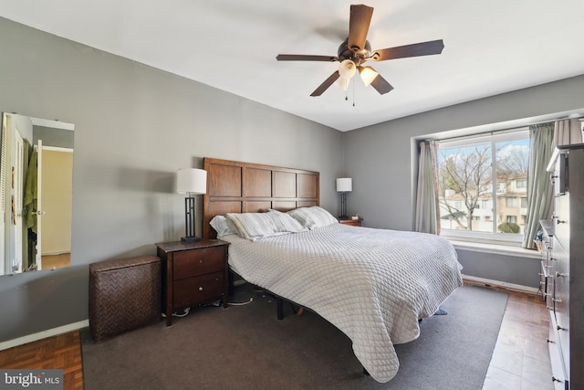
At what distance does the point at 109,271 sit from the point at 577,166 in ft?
9.87

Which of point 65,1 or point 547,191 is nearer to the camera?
point 65,1

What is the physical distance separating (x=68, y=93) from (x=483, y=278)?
546 cm

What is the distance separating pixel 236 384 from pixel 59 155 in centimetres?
236

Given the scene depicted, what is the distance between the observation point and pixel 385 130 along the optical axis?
14.4 ft

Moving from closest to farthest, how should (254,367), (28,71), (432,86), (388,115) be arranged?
(254,367), (28,71), (432,86), (388,115)

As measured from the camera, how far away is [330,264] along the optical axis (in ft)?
5.62

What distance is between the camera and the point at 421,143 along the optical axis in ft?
13.7

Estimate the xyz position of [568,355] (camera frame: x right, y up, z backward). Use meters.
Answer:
(1.27, -0.74, -1.07)

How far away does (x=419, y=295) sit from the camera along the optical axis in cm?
162

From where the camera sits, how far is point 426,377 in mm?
1550

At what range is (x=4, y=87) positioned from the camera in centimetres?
185

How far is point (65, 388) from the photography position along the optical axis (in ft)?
4.69

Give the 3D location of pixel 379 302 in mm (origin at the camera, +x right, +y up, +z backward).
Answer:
(531, -656, -1411)

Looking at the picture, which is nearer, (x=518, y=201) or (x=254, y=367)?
(x=254, y=367)

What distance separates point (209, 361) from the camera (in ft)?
5.54

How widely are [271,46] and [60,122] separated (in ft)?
6.60

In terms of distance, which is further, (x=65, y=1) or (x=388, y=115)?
(x=388, y=115)

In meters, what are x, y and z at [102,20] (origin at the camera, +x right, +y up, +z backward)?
(-1.55, 1.43, -1.90)

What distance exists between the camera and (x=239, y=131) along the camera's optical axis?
130 inches

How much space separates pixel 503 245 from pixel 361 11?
12.9 feet

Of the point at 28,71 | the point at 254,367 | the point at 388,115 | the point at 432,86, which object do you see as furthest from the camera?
the point at 388,115

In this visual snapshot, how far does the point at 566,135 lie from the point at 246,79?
13.3ft
